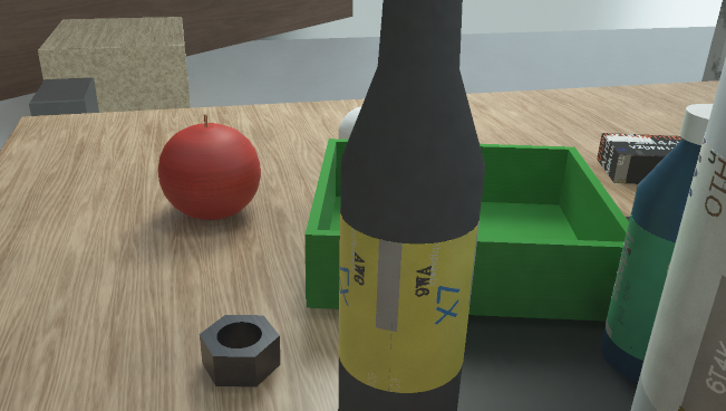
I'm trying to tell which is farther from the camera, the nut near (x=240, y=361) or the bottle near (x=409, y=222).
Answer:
the nut
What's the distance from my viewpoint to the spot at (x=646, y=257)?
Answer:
0.343 m
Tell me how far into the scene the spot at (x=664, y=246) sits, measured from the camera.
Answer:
0.333 m
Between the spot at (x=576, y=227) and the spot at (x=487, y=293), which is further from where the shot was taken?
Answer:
the spot at (x=576, y=227)
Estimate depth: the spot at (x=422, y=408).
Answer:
0.299 m
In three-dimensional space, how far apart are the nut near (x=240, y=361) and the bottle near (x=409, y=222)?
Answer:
0.144 m
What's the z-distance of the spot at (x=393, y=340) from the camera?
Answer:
0.282 m
